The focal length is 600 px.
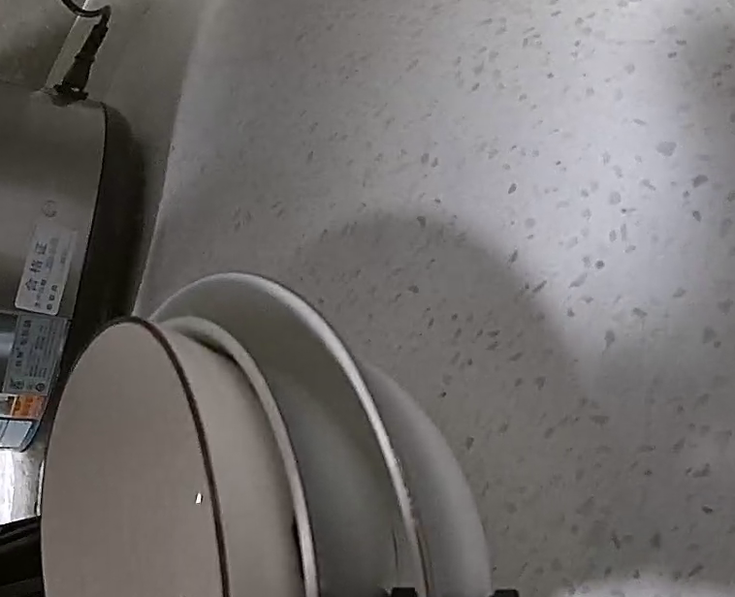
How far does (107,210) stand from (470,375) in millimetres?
236

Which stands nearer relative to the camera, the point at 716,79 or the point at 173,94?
the point at 716,79

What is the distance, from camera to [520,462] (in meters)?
0.140

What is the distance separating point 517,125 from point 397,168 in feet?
0.147

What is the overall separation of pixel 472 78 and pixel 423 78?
0.072ft

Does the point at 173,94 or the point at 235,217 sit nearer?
the point at 235,217

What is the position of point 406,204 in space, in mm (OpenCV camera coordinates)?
(12, -30, 188)

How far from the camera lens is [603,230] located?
0.139 m

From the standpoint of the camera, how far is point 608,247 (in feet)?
0.450

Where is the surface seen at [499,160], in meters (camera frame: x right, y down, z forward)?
(0.036, -0.041, 0.167)

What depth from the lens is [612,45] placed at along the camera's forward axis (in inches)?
5.91

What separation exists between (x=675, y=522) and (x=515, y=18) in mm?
158

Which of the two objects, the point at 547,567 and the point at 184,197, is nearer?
the point at 547,567

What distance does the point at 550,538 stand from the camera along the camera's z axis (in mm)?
129

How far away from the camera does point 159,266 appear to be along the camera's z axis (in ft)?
1.006

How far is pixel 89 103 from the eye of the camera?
0.336 m

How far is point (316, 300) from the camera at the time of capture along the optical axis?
0.681 ft

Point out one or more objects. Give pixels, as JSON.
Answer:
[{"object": "wide white ceramic plate", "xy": [349, 406]}, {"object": "white bowl", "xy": [266, 448]}]
